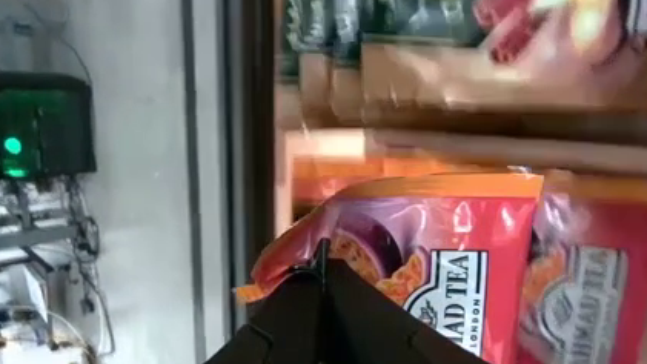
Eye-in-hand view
How much distance lies between the surface at (188, 125) and the red-orange square tea-bag packet at (457, 287), point to point (m)? Digits only. Answer: 1.72
How much distance lies between the surface at (475, 323) and the surface at (601, 303), point to point (m)? Digits only. Answer: 0.03
How much distance lies between the surface at (103, 0) and the surface at (186, 16), point to point (m)? Digits only. Answer: 0.64
How much distance lies between the surface at (194, 100) and the surface at (145, 191), point to point (m)? Digits only. Answer: 0.55
What's the depth of the red-orange square tea-bag packet at (457, 287) in this frame (m)? Digits only. Answer: 0.11
Let me know whether the surface at (475, 323) is farther from the camera than 0.3 m. Answer: no
